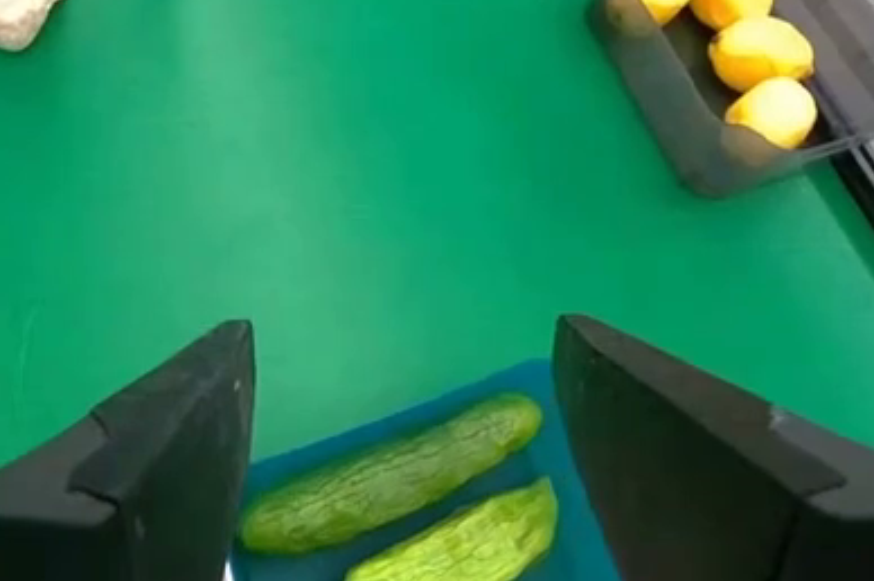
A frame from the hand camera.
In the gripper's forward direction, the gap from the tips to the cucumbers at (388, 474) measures 7.9 in.
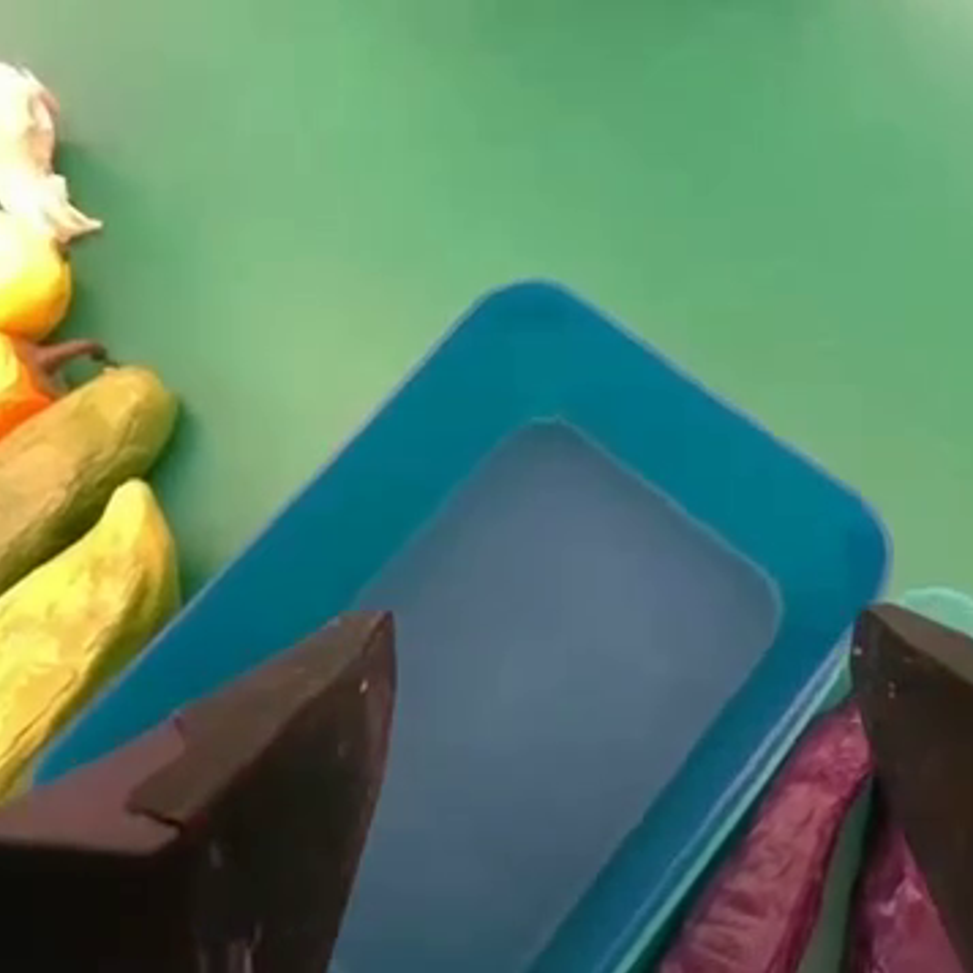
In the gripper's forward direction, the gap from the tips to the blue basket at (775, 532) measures 5.7 in.
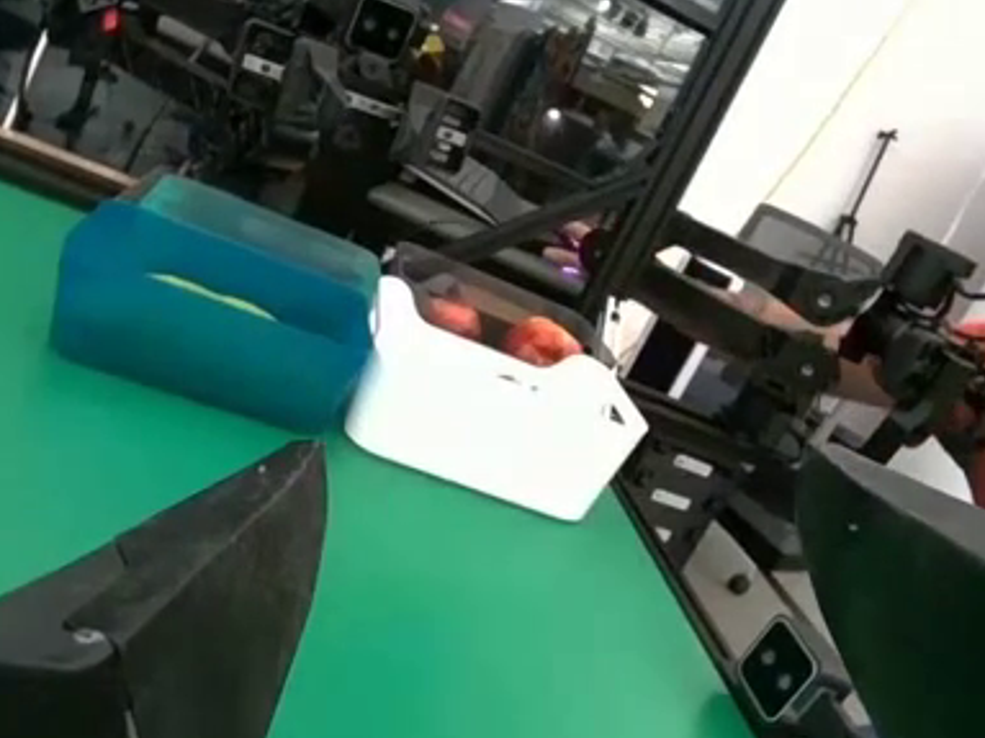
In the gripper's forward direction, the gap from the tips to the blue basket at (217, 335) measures 13.7 in.
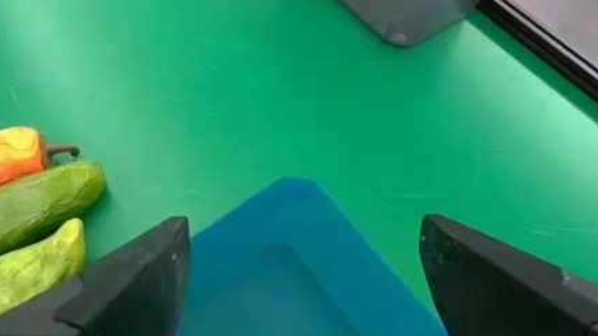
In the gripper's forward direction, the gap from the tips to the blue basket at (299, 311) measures 5.3 in.
